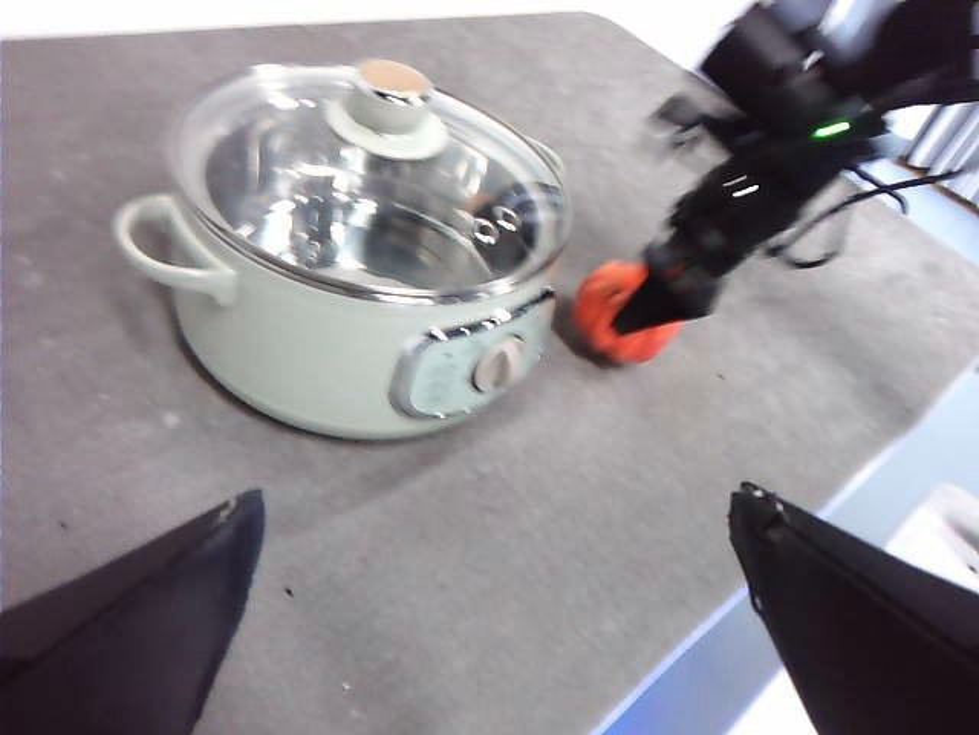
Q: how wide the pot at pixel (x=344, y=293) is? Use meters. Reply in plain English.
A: Side to side, the width of the pot at pixel (x=344, y=293) is about 0.25 m.
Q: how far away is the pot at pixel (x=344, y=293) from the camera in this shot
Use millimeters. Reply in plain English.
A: From the viewpoint of this photo, the pot at pixel (x=344, y=293) is 345 mm away.
